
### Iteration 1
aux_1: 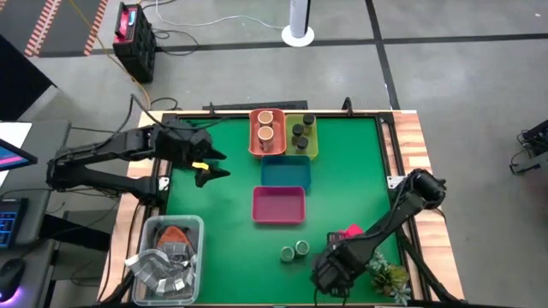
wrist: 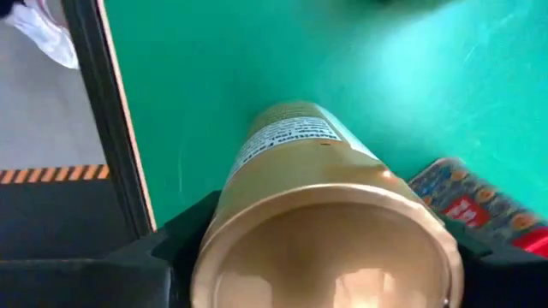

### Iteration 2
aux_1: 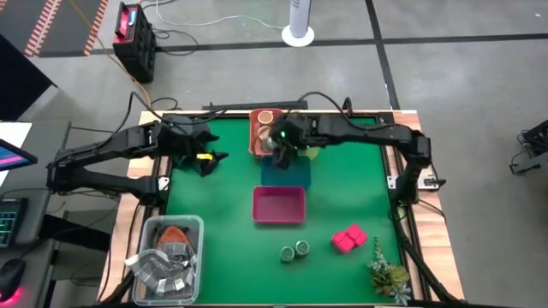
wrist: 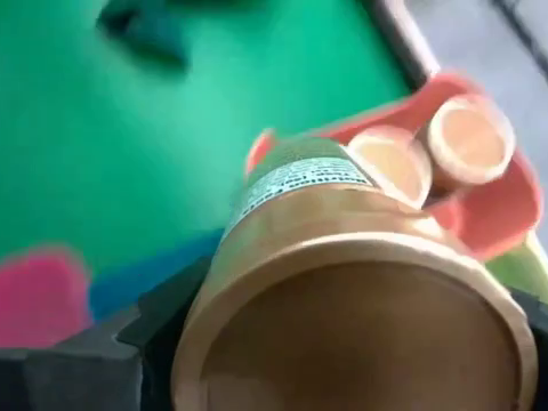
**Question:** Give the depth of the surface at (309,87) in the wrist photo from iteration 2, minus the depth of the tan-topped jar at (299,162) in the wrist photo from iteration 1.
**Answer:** 29.7 cm

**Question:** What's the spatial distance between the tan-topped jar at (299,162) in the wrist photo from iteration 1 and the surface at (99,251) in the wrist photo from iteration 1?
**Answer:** 151.9 cm

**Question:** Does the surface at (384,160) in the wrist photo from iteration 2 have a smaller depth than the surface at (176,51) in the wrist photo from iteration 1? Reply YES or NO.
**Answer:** NO

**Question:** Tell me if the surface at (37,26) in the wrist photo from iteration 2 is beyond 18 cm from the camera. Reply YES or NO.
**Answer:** YES

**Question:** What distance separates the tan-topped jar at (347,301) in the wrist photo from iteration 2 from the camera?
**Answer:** 6.4 cm

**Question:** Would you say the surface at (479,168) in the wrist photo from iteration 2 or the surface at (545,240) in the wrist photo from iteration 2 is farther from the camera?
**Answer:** the surface at (545,240) in the wrist photo from iteration 2

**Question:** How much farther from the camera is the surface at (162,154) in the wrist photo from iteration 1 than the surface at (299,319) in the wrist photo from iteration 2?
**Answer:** 11.2 cm

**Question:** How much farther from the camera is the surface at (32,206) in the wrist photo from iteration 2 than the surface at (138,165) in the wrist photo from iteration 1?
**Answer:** 12.3 cm

